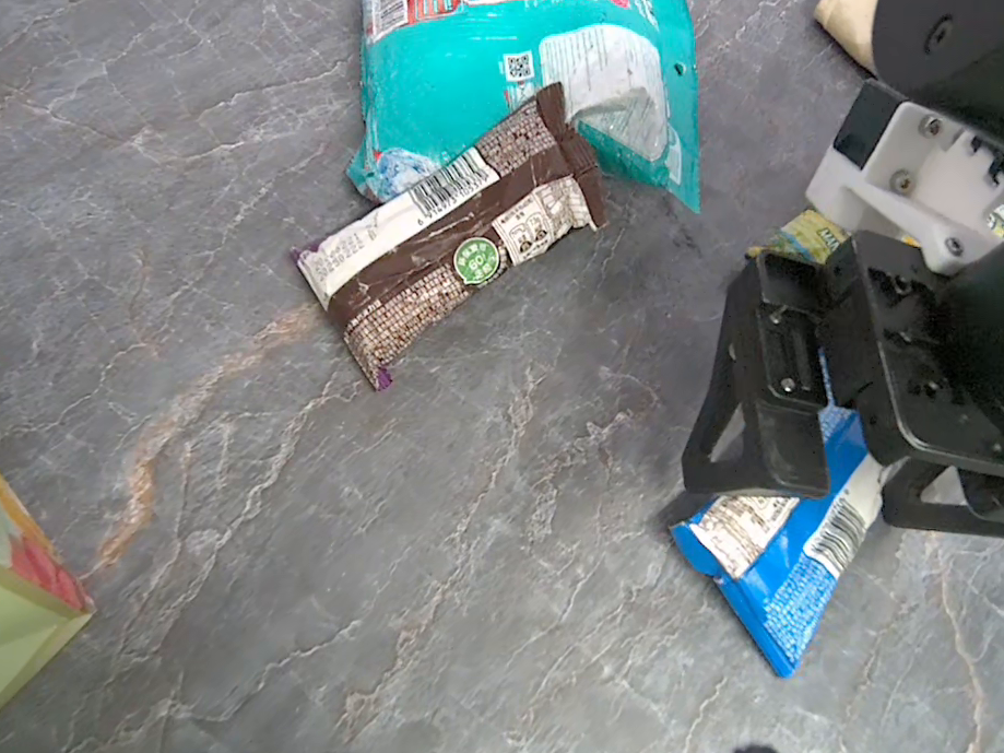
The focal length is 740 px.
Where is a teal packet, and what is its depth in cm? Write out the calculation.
Pixel: (493, 30)
Edge pixels: (363, 78), (696, 88)
Size in the image = √((696 - 363)² + (88 - 78)²) = 333 px
Physical size ≈ 14.8 cm
Depth = focal length · physical size / size in the image = 740 · 14.8 / 333 = 32.9 cm
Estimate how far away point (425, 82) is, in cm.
30.6
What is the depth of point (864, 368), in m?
0.193
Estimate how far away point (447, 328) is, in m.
0.298
